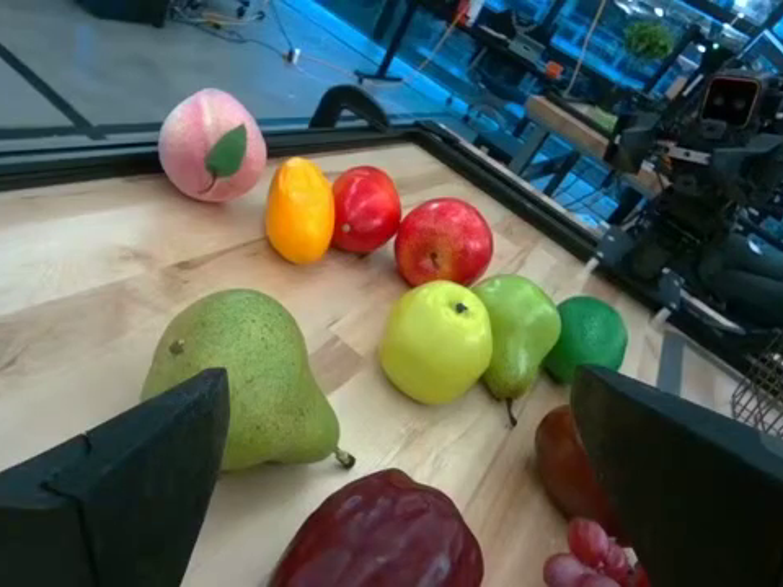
Is the right half of the image free of the pale pink peach? yes
For the green pear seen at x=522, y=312 to have a smaller x coordinate than the pale pink peach, which way must the x-axis increase across the image: left or right? left
